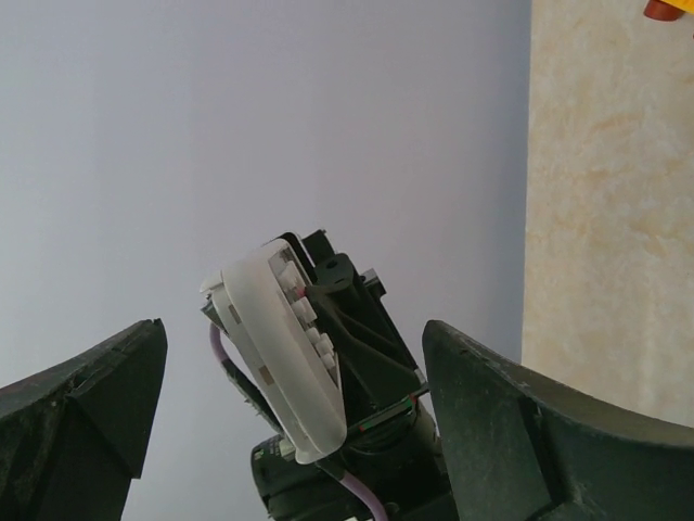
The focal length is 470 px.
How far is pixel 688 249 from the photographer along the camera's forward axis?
419mm

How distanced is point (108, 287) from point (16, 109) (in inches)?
10.57

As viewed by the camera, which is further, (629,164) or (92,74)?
(92,74)

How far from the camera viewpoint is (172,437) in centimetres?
64.9

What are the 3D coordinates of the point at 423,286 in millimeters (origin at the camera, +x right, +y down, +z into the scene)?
(110, 37, 702)

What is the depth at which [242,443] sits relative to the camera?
666 mm

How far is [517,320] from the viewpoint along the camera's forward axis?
72.9 cm

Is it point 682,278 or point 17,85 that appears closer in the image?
point 682,278

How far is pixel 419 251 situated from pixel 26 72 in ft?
1.952

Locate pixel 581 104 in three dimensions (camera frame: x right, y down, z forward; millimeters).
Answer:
(262, -175, 550)

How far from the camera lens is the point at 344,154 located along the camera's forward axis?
2.202 feet

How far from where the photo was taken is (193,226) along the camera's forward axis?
0.638 m

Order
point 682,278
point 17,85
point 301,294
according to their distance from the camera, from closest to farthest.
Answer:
point 301,294 → point 682,278 → point 17,85

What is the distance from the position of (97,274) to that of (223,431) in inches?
11.27

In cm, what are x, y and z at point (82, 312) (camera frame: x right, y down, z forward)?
(-36.7, 7.1, 61.8)

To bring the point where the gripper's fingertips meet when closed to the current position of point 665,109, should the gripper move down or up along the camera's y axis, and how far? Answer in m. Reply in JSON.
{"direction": "up", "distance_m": 0.156}

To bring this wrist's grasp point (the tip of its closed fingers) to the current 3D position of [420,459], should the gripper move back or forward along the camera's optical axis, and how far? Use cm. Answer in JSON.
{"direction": "forward", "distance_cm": 16.1}

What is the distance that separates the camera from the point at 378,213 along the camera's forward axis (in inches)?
26.95

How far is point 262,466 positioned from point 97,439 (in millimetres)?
238

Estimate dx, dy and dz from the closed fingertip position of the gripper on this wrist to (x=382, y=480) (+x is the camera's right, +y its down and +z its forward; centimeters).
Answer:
(4.0, 12.2, 16.0)

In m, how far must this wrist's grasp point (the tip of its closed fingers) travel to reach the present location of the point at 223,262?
0.525

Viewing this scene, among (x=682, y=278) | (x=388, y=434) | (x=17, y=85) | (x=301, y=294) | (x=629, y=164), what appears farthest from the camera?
(x=17, y=85)

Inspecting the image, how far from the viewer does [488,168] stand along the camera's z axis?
27.92 inches

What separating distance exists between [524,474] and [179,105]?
65.1cm

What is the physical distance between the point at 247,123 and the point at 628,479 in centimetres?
64.8

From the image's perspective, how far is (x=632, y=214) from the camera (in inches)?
18.77
